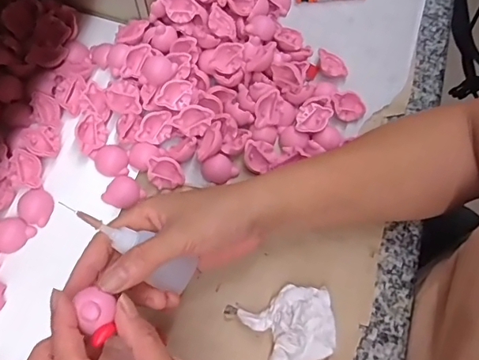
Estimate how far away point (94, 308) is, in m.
0.275
